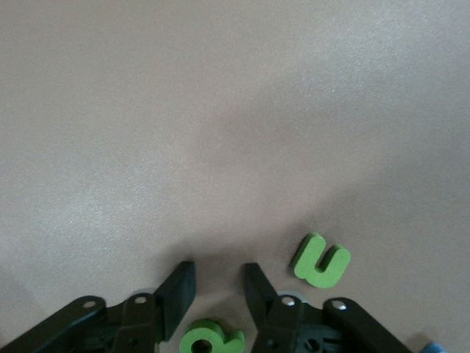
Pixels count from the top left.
how do i move the hand so it points straight at the green r-like letter at 209,339, left/right and up/down Left: 0.4 centimetres and down: 2.2 centimetres
Report the depth value at the green r-like letter at 209,339. 15.1 centimetres
